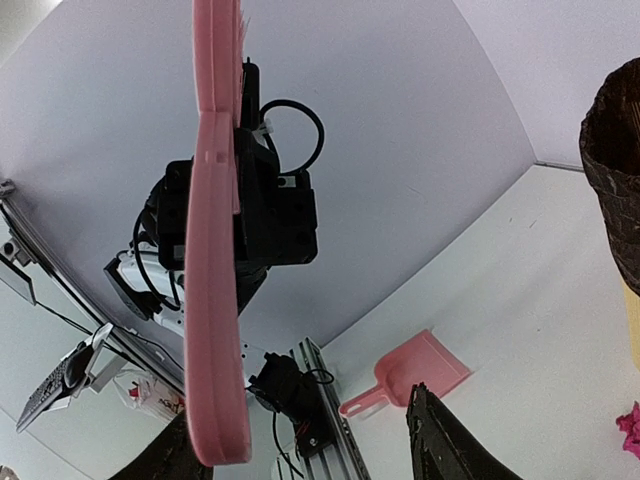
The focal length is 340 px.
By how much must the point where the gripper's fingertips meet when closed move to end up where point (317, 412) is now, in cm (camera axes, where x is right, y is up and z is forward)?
(0.9, -25.8, 47.5)

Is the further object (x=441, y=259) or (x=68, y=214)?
(x=441, y=259)

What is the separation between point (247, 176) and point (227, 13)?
8.3 cm

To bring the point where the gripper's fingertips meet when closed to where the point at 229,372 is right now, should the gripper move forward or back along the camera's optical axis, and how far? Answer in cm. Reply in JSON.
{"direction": "back", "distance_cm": 3.3}

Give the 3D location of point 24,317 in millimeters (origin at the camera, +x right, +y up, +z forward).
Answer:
(-796, -213, 702)

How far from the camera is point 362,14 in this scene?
60.2 centimetres

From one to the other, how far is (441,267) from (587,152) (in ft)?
1.730

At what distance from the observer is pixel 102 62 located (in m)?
0.524

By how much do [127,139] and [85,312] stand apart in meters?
0.371

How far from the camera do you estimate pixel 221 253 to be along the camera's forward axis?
7.2 centimetres

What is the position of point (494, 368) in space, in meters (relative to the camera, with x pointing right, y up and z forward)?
(0.268, -0.189, 0.435)

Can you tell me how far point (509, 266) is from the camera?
56.8 cm

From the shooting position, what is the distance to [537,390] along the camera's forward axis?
1.175 feet

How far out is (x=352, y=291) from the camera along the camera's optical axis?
75.2 cm

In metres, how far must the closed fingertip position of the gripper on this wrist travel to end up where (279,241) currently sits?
0.123

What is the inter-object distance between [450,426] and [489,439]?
40.1 centimetres

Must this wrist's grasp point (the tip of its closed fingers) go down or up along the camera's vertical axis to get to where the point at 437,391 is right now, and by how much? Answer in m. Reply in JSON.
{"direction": "down", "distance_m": 0.179}

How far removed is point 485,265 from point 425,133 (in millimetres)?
307

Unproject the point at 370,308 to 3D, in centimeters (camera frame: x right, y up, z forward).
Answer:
(13.3, -15.6, 77.4)

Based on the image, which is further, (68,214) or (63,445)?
(63,445)

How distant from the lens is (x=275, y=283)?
0.711 m

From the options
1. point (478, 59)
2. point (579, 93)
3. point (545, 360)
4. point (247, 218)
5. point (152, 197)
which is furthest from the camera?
point (478, 59)

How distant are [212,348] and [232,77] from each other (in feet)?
0.248

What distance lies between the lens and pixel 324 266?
0.724 meters

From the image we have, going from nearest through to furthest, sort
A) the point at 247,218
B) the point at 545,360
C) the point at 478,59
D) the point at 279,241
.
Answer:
the point at 247,218 < the point at 279,241 < the point at 545,360 < the point at 478,59

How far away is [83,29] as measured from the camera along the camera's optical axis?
493mm

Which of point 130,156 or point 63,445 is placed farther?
point 63,445
